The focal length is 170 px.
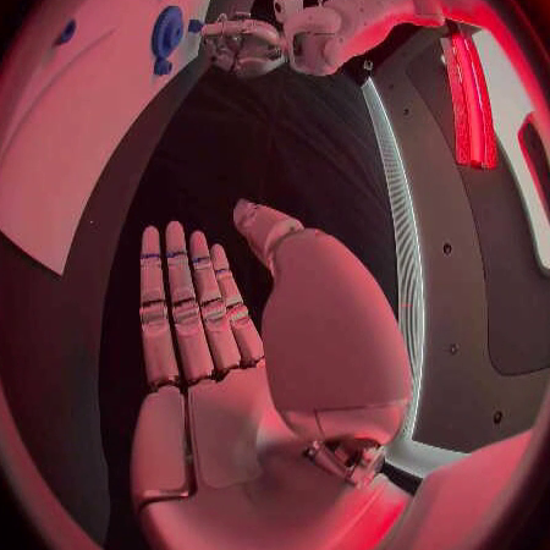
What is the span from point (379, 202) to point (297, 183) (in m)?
0.830

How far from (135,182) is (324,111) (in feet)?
4.724

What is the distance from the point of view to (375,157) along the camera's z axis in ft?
4.302

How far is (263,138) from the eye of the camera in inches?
30.63

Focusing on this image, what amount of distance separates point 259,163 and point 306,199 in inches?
11.14

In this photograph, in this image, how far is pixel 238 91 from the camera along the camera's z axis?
0.759 m

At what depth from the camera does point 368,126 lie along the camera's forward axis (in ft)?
4.592

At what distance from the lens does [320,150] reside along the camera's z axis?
957mm

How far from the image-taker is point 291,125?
887 millimetres

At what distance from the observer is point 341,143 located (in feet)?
3.553

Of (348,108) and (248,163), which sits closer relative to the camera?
(248,163)

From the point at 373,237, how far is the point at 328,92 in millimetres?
1219

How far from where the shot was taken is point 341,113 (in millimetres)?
1197

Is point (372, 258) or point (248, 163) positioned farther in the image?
point (372, 258)

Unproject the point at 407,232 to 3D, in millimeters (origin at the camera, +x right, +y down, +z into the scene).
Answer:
(1139, -282, 1142)

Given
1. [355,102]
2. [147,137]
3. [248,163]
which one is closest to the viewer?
[147,137]

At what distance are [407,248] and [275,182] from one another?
3.837 feet

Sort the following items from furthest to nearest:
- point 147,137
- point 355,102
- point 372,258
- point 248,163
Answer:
point 355,102 > point 372,258 > point 248,163 > point 147,137

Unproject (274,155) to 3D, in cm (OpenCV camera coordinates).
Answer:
(-0.1, -50.4, 79.0)

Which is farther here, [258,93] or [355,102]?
[355,102]

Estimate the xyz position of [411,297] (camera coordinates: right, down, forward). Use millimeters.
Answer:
(1072, 148, 1048)

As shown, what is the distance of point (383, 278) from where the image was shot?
1.025m

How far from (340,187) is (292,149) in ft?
1.202
